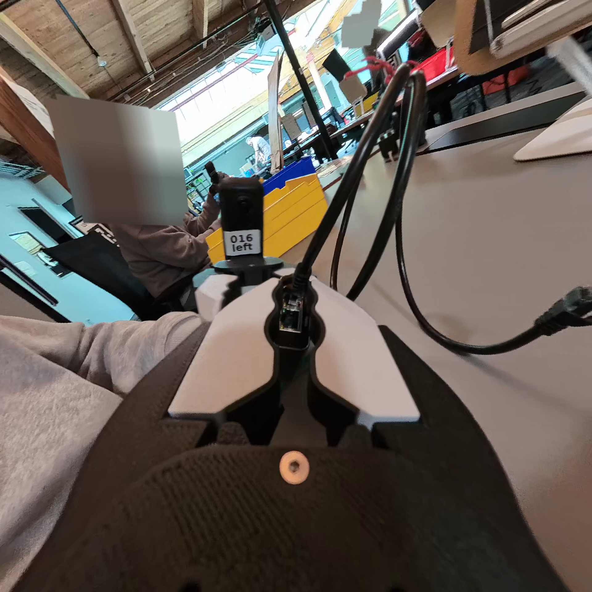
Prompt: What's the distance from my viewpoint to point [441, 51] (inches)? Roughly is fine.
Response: about 69 inches

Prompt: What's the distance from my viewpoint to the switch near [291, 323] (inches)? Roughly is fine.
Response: about 5 inches

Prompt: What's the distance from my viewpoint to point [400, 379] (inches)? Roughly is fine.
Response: about 3 inches

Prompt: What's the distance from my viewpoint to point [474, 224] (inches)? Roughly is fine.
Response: about 11 inches

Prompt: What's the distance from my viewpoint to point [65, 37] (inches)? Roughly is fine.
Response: about 130 inches

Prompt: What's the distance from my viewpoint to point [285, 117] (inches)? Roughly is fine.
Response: about 142 inches

